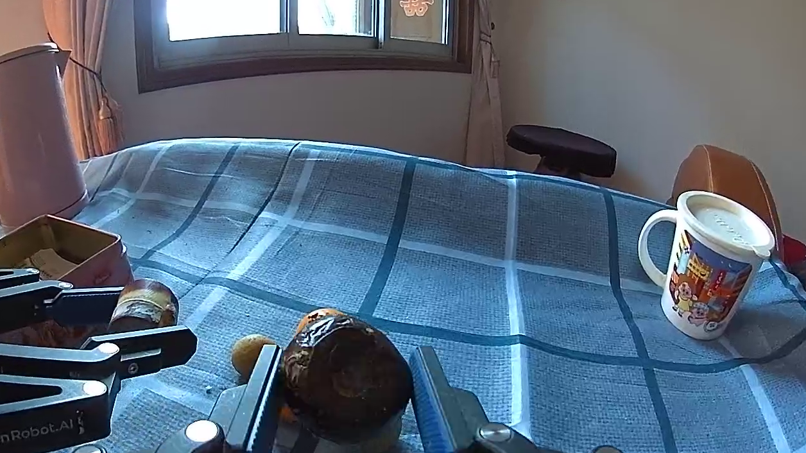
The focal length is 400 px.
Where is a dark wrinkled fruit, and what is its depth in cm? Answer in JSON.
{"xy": [345, 375], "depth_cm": 10.3}
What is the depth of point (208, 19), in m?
1.152
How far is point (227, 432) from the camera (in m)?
0.079
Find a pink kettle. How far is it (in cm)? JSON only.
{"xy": [31, 169], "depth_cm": 36.1}
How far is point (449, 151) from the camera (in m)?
2.235
